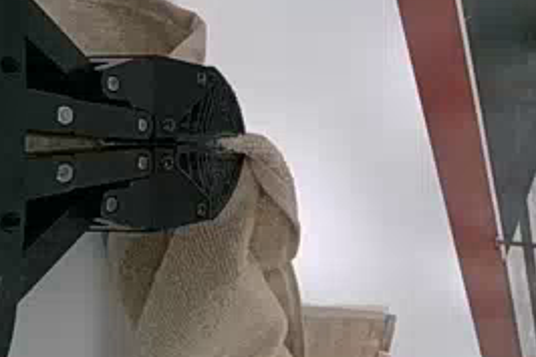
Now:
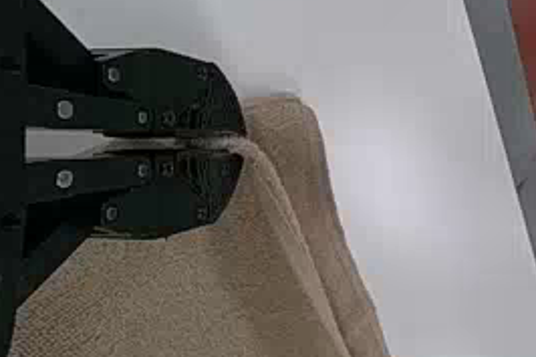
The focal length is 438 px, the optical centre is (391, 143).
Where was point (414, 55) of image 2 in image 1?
out of view
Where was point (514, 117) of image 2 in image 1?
hidden
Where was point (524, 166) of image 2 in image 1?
hidden
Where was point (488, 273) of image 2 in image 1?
[408, 193]
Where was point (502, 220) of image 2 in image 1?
[418, 153]
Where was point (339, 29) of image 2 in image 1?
out of view
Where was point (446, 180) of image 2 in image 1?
[377, 102]
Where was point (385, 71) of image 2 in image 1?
[337, 2]
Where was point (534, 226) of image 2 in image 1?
hidden
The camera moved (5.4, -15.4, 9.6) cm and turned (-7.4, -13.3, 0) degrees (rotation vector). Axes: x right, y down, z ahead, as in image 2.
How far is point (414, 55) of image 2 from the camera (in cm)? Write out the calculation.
Same point in image 1: out of view, so can't triangulate
Depth: about 37.3 cm
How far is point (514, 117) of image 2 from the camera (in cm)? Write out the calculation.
Same point in image 1: hidden, so can't triangulate
Depth: about 217.8 cm
